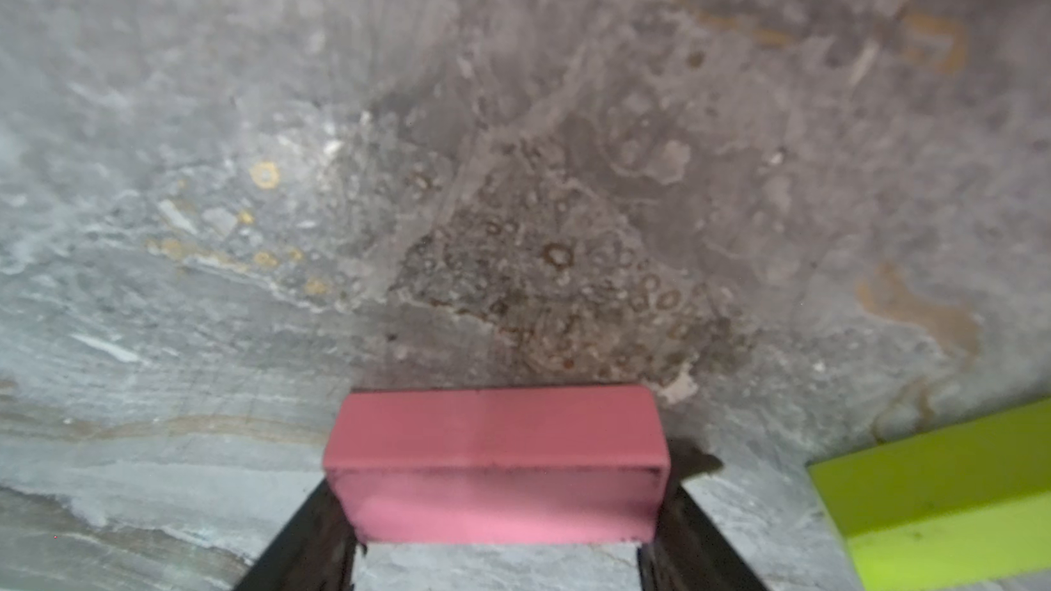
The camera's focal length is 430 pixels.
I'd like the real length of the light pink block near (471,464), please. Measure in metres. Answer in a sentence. Judging from the image, the light pink block near (471,464) is about 0.058 meters long.
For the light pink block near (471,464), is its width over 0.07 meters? no
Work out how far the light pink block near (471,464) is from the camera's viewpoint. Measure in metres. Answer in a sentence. Measured from the camera, the light pink block near (471,464) is 0.072 meters away.
